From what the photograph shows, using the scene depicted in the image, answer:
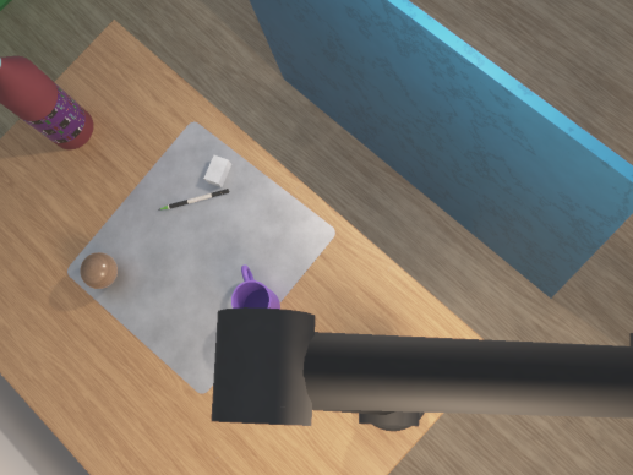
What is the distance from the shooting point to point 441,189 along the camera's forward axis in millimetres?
2069

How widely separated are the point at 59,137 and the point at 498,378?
3.373ft

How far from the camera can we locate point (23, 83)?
129.5cm

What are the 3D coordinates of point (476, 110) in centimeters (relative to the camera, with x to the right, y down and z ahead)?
(28.2, -22.3, 141.6)

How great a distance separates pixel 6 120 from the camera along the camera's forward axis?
2.517 m

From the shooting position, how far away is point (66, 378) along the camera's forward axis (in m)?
1.432

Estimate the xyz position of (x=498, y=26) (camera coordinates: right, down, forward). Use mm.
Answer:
(532, -616, 2350)

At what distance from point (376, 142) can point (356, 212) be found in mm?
219

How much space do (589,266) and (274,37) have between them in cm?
103.3

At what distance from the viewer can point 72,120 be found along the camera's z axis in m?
1.454

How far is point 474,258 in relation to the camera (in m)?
2.210

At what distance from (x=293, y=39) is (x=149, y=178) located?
2.107ft

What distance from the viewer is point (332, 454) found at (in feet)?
4.388

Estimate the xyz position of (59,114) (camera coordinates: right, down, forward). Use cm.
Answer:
(-46.0, -22.0, 140.7)

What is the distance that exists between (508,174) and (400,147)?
1.624 ft

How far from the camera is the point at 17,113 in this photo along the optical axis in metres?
1.350

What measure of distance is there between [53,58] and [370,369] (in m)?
2.158

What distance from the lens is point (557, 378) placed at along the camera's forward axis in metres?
0.746
